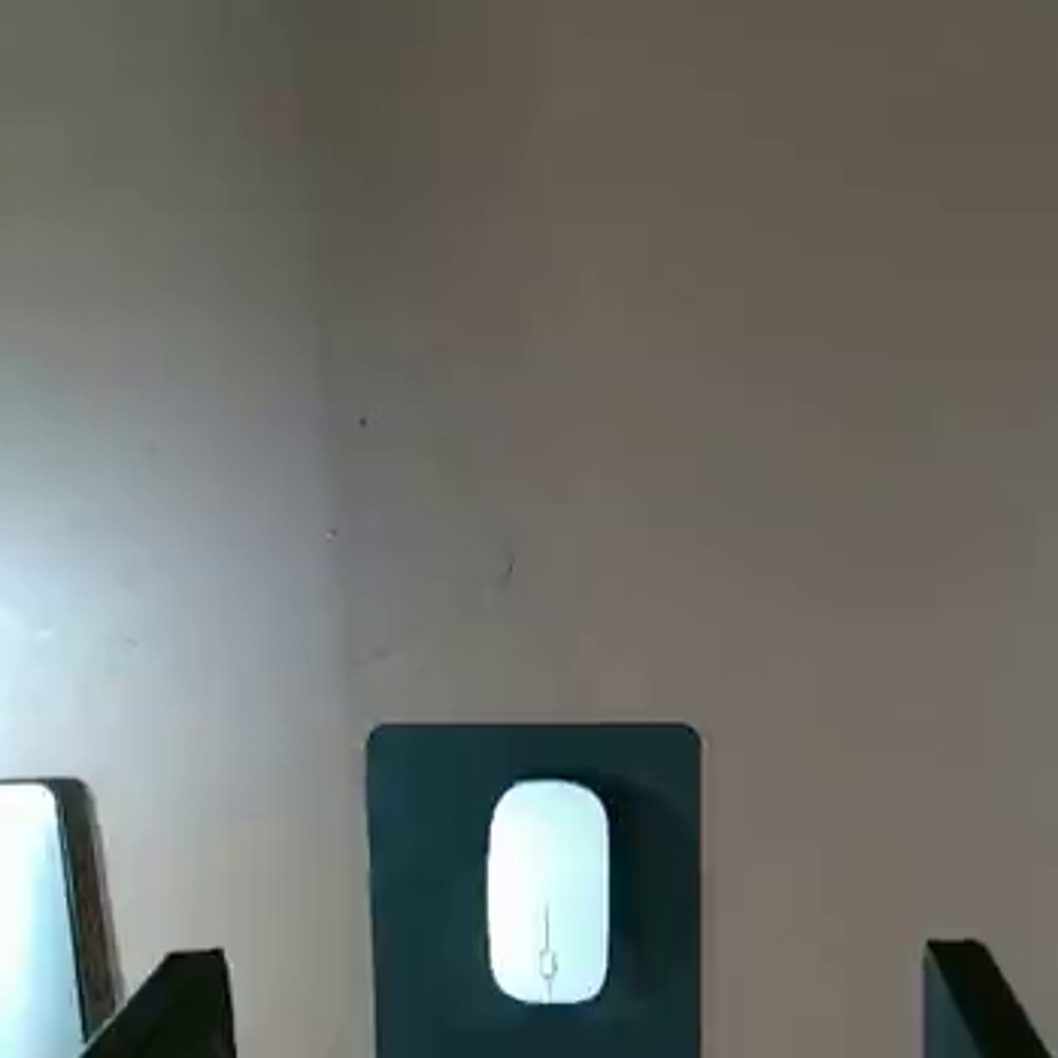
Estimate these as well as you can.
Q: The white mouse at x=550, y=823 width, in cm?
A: 5.7 centimetres.
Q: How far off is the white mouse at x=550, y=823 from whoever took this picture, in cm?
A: 55.6 centimetres.
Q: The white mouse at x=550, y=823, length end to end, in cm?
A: 11.0 centimetres.
